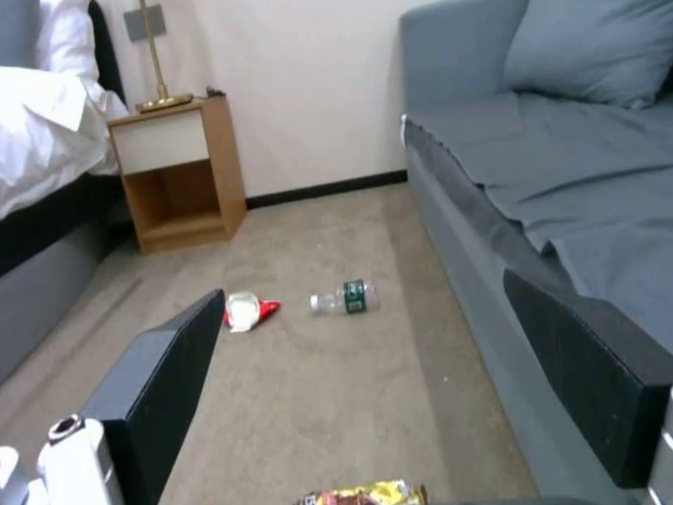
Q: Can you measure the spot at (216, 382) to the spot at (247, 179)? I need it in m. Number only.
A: 1.09
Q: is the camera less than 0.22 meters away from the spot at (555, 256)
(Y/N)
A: N.
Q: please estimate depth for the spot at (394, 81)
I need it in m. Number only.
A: 1.62
